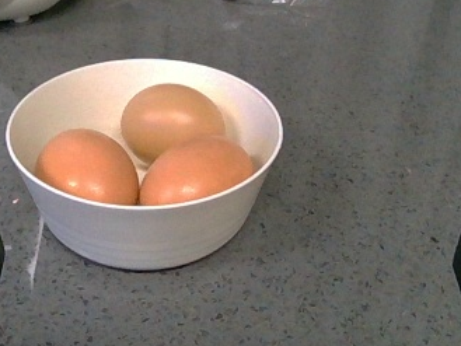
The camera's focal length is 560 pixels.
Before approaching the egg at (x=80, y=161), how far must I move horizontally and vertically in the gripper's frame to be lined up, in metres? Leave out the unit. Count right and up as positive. (-0.046, -0.062)
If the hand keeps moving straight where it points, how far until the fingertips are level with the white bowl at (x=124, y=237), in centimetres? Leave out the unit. 8.1
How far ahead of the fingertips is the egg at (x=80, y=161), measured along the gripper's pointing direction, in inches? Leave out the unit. 4.4
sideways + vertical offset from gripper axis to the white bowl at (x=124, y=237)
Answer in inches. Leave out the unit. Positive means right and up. (-1.0, -2.9)
